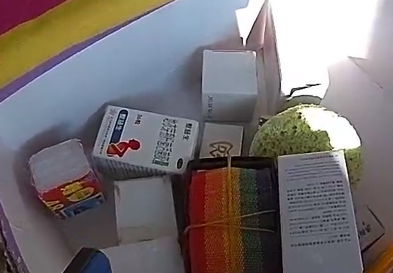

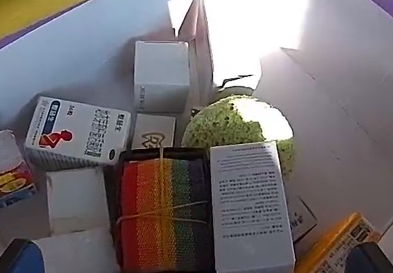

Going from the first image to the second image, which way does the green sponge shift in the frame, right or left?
left
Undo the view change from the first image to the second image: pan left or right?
left
